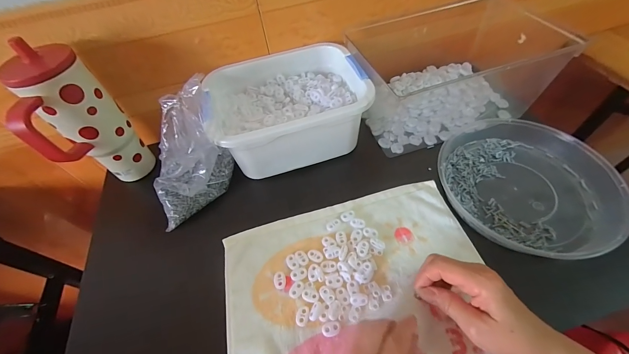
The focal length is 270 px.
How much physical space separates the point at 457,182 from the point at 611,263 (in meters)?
0.234

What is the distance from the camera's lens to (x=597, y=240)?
0.349 metres

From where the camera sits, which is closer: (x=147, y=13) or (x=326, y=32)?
(x=147, y=13)

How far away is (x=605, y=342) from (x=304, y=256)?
2.071 feet

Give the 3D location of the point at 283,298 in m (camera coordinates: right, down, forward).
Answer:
(-0.040, 0.155, 0.347)

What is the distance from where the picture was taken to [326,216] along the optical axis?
41.2 centimetres

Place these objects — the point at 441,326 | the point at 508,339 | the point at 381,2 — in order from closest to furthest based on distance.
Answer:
1. the point at 508,339
2. the point at 441,326
3. the point at 381,2

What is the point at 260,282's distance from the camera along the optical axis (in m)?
0.359

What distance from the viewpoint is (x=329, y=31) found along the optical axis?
0.477 meters

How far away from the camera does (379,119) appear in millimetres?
514

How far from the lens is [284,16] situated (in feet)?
1.453

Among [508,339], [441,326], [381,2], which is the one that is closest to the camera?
[508,339]

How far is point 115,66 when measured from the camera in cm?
43.9

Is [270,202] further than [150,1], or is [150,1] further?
[270,202]

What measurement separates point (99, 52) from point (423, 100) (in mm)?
553

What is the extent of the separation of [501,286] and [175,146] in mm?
445

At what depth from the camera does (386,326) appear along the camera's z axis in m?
0.276

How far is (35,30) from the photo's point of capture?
0.360 metres

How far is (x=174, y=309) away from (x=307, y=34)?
20.14 inches

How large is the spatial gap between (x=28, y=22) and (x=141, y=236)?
0.335 metres

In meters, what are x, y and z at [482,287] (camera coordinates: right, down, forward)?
(0.156, 0.102, 0.251)

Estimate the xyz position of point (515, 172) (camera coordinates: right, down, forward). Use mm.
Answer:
(321, -7, 433)

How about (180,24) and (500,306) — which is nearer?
(500,306)
